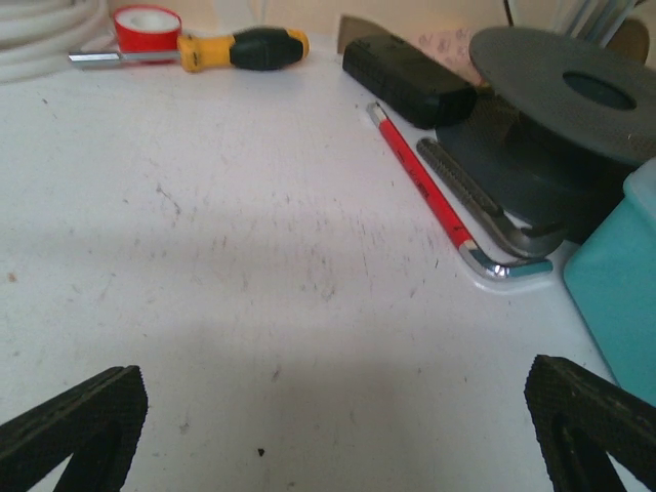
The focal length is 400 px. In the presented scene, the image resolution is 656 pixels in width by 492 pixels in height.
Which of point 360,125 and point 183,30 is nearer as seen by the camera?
point 360,125

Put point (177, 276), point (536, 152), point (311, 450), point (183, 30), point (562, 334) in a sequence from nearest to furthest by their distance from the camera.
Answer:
point (311, 450), point (177, 276), point (562, 334), point (536, 152), point (183, 30)

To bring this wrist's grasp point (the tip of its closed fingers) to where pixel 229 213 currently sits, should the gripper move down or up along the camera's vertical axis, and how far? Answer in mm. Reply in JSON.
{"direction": "up", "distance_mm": 50}

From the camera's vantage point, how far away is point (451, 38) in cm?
42.0

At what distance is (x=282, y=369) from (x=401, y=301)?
0.074m

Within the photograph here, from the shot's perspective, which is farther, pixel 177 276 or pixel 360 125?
pixel 360 125

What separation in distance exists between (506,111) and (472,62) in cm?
11.8

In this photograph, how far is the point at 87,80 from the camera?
0.939 feet

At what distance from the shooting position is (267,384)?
0.168m

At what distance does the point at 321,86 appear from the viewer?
35.0 centimetres

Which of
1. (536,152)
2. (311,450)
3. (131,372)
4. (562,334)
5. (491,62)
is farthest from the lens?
(536,152)

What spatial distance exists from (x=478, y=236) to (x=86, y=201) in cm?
23.3

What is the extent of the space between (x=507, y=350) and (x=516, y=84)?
7.00 inches

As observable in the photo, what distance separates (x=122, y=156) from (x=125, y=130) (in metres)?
0.026

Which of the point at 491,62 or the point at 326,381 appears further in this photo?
the point at 491,62

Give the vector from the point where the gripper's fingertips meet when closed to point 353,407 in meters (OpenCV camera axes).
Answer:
(0.011, 0.037, 0.074)

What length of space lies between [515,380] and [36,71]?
1.170 ft

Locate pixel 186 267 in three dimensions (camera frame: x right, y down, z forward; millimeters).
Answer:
(-69, 11, 199)

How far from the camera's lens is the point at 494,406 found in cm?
18.2

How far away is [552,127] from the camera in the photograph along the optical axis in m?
0.240

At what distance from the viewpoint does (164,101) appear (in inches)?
11.31

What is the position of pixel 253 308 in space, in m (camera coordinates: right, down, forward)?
(-0.034, 0.031, 0.191)

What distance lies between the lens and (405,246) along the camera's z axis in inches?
9.45

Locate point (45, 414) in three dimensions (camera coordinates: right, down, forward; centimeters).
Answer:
(-4.8, 2.9, 6.7)

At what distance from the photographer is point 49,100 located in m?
0.263

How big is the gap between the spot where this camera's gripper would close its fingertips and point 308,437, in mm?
76

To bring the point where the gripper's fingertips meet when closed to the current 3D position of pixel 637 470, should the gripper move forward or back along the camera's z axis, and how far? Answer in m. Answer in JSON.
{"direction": "back", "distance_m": 0.034}
